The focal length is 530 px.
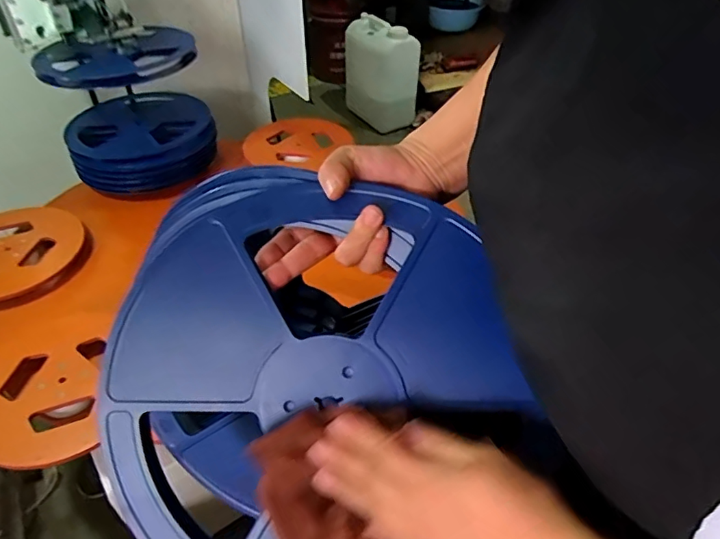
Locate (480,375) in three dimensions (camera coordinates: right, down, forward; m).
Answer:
(0.084, 0.074, 0.368)

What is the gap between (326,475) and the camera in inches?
14.21

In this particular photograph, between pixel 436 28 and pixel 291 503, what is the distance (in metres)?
2.535

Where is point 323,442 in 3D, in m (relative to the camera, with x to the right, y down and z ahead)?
(-0.025, 0.119, 0.363)

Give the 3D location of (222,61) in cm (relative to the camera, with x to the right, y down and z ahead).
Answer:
(-35.8, -54.1, 137.9)

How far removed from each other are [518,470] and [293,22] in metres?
1.065

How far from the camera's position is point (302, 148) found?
4.237 feet

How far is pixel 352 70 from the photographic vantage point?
6.794ft

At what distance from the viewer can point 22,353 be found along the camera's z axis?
82.1cm

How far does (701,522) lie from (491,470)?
116 mm

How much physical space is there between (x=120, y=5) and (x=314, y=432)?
1040mm

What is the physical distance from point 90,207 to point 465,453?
1018 mm

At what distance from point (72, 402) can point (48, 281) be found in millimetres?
282

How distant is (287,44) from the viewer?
3.786ft

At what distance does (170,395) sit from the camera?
14.80 inches

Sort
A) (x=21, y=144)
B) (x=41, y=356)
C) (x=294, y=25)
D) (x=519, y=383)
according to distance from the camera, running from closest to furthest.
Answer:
(x=519, y=383) < (x=41, y=356) < (x=294, y=25) < (x=21, y=144)

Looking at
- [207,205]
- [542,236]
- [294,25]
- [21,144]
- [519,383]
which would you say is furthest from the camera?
[21,144]

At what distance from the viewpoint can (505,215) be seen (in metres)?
0.287

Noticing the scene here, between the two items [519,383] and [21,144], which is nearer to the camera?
[519,383]

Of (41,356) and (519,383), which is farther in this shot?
(41,356)

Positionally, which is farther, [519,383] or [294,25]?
[294,25]

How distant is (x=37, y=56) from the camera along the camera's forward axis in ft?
3.319

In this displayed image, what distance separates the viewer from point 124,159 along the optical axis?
1.086m
